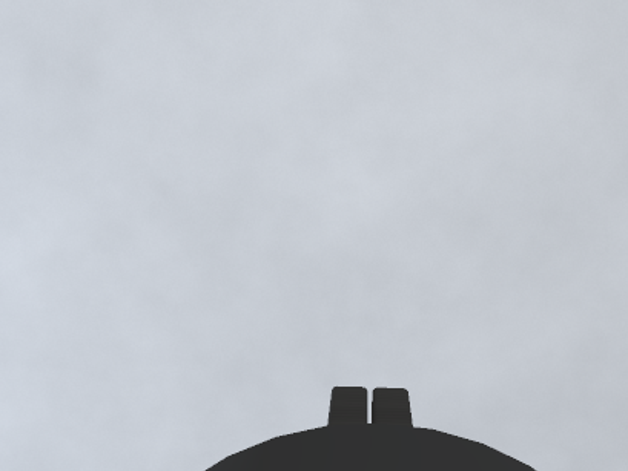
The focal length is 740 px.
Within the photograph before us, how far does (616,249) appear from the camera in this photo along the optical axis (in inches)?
12.14

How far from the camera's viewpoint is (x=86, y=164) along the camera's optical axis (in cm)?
31.8

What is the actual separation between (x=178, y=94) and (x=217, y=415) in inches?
5.60

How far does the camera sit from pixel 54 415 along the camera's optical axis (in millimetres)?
342

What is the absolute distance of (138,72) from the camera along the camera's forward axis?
0.31m

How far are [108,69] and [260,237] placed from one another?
0.09 metres

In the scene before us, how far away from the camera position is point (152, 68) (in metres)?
0.31

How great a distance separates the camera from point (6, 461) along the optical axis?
34.8 centimetres

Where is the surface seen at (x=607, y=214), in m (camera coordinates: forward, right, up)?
(0.306, 0.124, 0.009)

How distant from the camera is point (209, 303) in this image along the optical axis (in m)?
0.33

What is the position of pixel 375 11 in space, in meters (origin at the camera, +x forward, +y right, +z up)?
(0.297, 0.025, 0.090)

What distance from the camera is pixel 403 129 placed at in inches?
12.01

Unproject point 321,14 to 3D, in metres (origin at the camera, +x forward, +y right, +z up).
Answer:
(0.298, 0.003, 0.089)

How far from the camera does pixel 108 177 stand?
12.53 inches
